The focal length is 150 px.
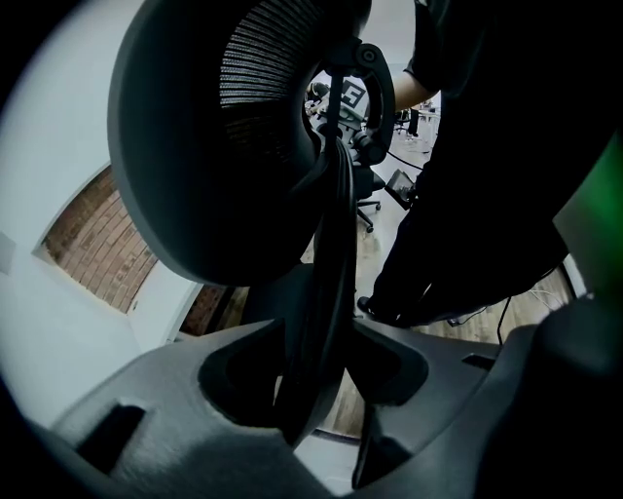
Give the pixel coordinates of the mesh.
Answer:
(263, 77)

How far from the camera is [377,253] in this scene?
1268 millimetres

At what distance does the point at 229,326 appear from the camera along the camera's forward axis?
1.167m

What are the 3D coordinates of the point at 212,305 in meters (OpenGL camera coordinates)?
(-0.926, -0.546, -1.162)

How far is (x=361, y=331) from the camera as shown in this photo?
84mm

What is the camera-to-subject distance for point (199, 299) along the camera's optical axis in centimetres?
103.9

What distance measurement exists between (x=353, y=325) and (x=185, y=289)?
2.195ft

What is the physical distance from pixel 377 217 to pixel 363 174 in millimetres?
1441

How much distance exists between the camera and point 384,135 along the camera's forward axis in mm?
218

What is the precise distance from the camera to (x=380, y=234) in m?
1.398

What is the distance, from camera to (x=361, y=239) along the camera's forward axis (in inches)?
55.83

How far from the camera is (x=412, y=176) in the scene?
1.980 meters

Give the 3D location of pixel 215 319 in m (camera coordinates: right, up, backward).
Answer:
(-0.924, -0.692, -1.175)
